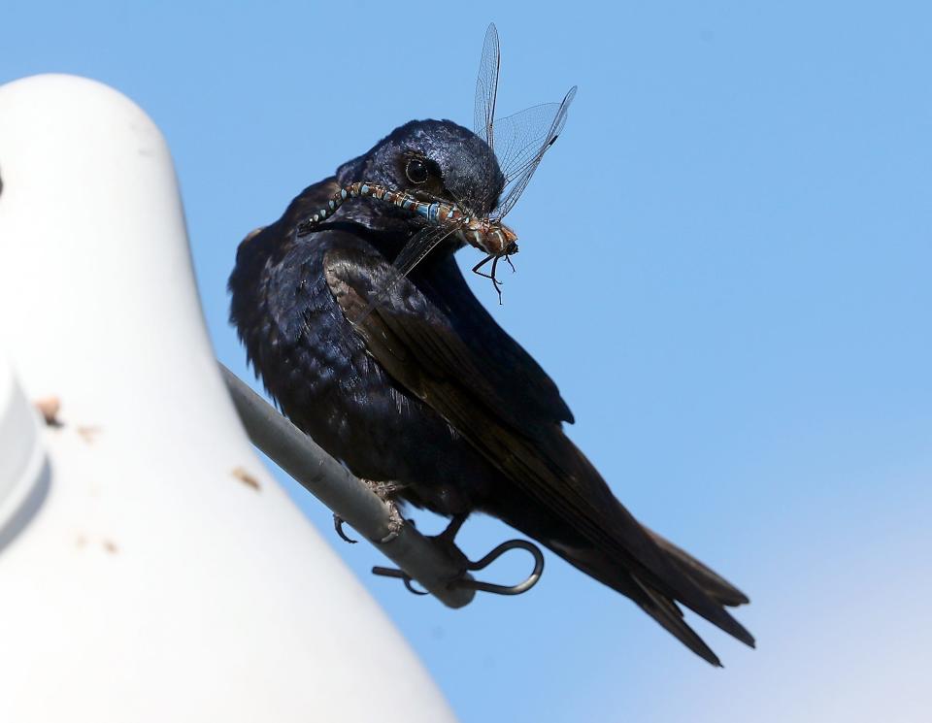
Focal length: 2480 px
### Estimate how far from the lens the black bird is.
25.8 inches

